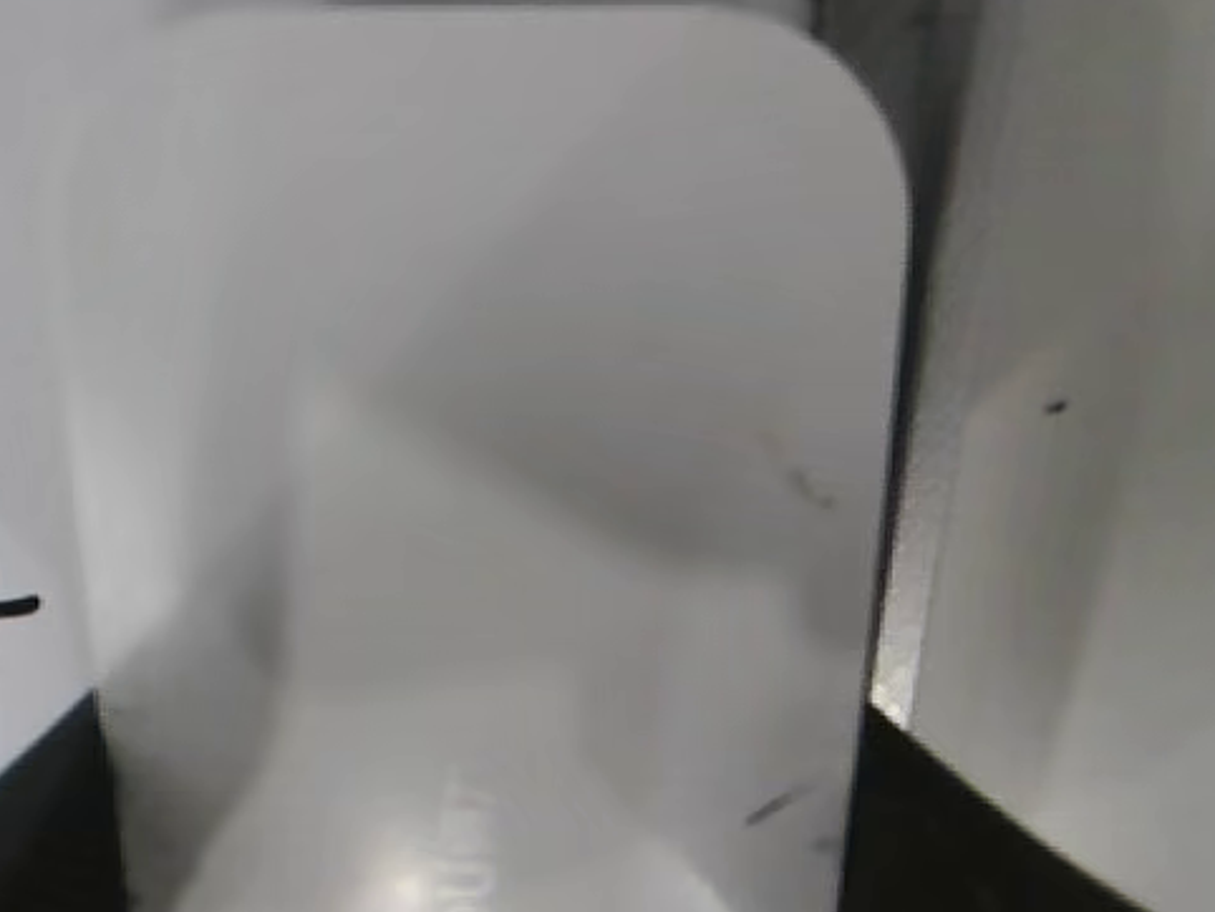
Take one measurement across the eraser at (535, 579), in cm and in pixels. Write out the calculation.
Actual span: about 5.9 cm
Opposite edges: (84, 579), (873, 579)
Span in the image = 873 - 84 = 789 px
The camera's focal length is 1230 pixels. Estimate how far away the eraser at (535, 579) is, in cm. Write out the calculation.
Distance from the camera = focal length * actual span / span in the image = 1230 * 5.9 / 789 = 9.2 cm
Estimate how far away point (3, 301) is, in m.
0.130
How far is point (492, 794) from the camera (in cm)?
9.7
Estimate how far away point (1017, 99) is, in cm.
11.8
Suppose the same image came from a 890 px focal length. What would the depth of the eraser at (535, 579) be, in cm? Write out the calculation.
Distance from the camera = focal length * actual span / span in the image = 890 * 5.9 / 789 = 6.7 cm
